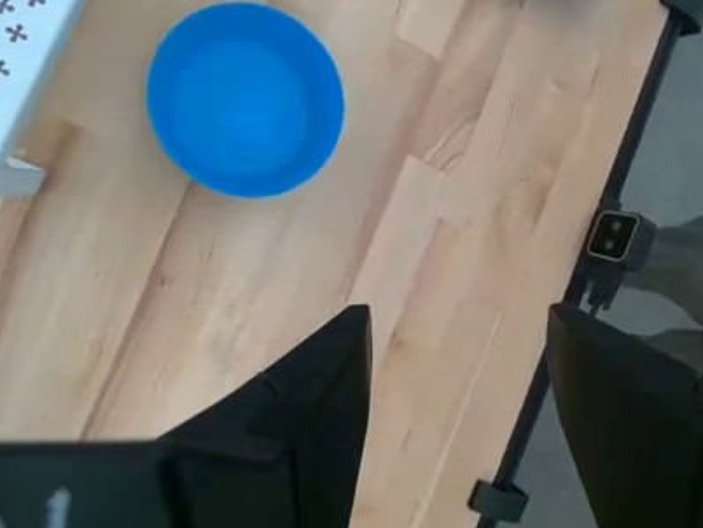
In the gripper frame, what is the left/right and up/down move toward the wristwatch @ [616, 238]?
right: 6.6 inches and down: 4.6 inches
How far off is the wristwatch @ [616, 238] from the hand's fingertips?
16.6 inches
